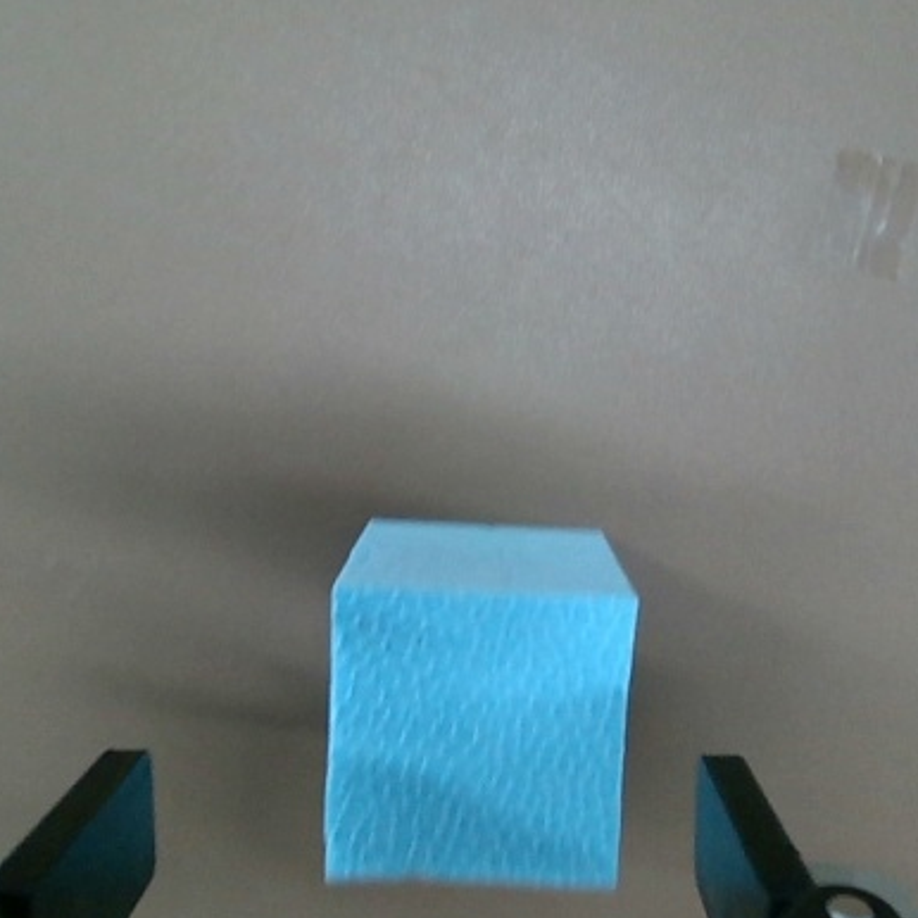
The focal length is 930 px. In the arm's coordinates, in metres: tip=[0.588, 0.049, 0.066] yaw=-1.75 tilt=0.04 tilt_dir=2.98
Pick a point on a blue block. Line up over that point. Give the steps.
Blue block: pixel (481, 638)
Spot straight below the gripper: (429, 758)
Gap right in the image ~ 0.009 m
Gap up in the image ~ 0.022 m
Image right, in the arm's axes = (cos(yaw), sin(yaw)) = (cos(-1.75), sin(-1.75)) = (-0.178, -0.984)
Image up, in the arm's axes = (-sin(yaw), cos(yaw)) = (0.984, -0.178)
Move = gap right * image right + gap up * image up = 0.009 * (-0.178, -0.984) + 0.022 * (0.984, -0.178) = (0.020, -0.013) m
New position = tip + move = (0.588, 0.049) + (0.020, -0.013) = (0.608, 0.036) m
Length of the move = sqrt(0.020**2 + (-0.013)**2) = 0.024 m
Lined up already (within 0.02 m)? 0.024 >= 0.02, so no
